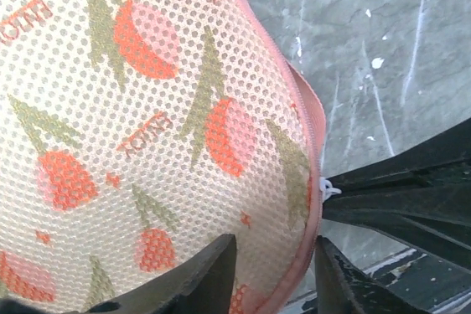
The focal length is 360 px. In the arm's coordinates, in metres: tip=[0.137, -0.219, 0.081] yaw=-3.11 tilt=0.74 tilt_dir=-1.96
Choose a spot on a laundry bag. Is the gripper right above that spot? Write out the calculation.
Laundry bag: pixel (131, 120)
Going straight down, the gripper lands at: (274, 242)
Gap right in the image ≈ -0.051 m
Gap up in the image ≈ 0.049 m
Image right, in the arm's axes = (cos(yaw), sin(yaw)) = (cos(-3.11), sin(-3.11)) = (-1.000, -0.032)
Image up, in the arm's axes = (-sin(yaw), cos(yaw)) = (0.032, -1.000)
Move = gap right × image right + gap up × image up = -0.051 × (-1.000, -0.032) + 0.049 × (0.032, -1.000) = (0.053, -0.047) m
Target = tip + move = (0.137, -0.219) + (0.053, -0.047) = (0.190, -0.266) m
Distance to move = √(0.053² + (-0.047)²) = 0.071 m
Lined up (within 0.02 m)? 0.071 ≥ 0.02, so no
